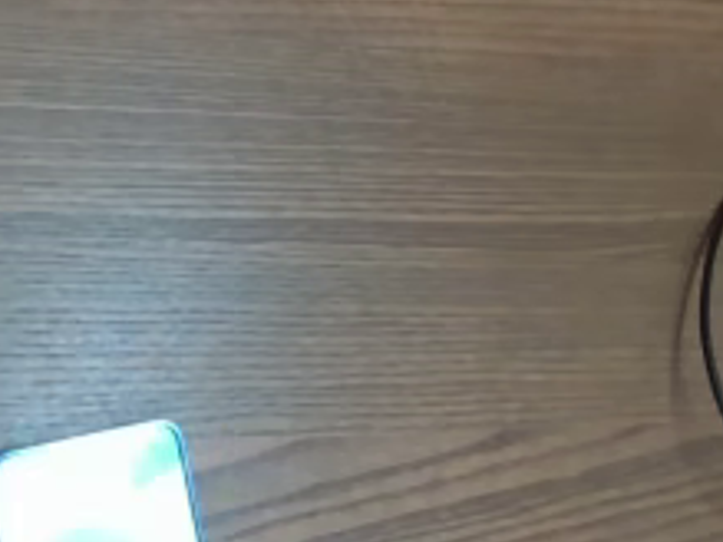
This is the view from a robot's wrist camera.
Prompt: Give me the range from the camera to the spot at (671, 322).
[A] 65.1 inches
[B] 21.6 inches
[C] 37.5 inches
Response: B

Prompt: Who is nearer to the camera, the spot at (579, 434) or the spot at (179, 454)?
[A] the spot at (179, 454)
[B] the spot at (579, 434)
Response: A

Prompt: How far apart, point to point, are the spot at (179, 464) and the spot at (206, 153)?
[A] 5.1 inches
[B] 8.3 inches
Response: A

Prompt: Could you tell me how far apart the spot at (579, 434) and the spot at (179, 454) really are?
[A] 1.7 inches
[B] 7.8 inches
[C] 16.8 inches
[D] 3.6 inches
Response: B

